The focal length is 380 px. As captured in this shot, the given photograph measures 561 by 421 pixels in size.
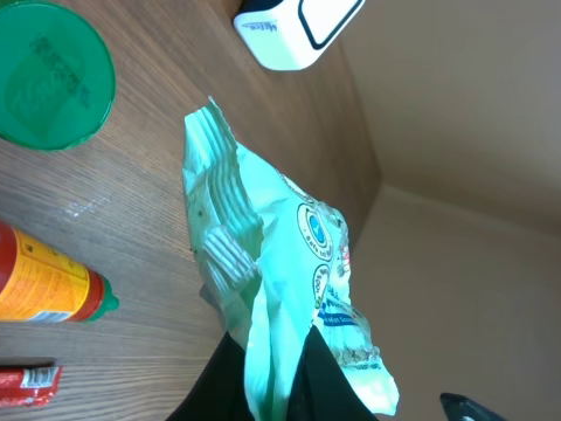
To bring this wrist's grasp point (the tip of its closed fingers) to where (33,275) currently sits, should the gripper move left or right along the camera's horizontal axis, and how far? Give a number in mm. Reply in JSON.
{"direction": "left", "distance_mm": 144}

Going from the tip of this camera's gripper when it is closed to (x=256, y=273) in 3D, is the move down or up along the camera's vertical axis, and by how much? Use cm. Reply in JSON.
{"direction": "up", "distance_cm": 2.1}

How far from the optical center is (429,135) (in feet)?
2.378

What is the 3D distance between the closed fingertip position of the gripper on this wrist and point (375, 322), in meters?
0.915

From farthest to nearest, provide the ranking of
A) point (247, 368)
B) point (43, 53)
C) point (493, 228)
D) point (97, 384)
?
point (493, 228) → point (97, 384) → point (43, 53) → point (247, 368)

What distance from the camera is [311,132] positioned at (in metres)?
0.597

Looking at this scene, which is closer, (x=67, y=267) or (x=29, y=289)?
(x=29, y=289)

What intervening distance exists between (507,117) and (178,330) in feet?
1.856

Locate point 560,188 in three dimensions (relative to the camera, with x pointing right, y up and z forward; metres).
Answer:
(0.516, 0.040, 0.702)

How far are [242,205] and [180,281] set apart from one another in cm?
36.7

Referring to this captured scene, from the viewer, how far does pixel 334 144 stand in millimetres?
688

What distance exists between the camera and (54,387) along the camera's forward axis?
31.1 cm

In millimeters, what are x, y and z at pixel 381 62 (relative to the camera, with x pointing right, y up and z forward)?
(156, 229, 589)

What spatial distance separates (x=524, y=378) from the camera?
816mm

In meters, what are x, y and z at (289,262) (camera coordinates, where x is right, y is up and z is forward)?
(0.002, -0.011, 0.082)

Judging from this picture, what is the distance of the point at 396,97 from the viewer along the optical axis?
658 mm

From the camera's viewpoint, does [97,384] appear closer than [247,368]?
No

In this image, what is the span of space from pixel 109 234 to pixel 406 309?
2.604 feet

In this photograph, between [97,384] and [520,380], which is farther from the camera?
[520,380]

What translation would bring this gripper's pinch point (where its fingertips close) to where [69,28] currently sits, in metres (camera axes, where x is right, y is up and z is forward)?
(-0.093, 0.116, 0.073)

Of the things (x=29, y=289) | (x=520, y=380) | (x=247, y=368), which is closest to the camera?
(x=247, y=368)

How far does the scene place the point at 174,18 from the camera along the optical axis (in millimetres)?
313

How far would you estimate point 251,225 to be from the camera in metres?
0.086

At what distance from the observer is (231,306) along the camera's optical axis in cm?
8.3

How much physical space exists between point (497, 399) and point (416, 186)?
1.679 feet

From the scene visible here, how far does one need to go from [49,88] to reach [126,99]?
0.444 ft

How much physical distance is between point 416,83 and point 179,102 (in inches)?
16.22
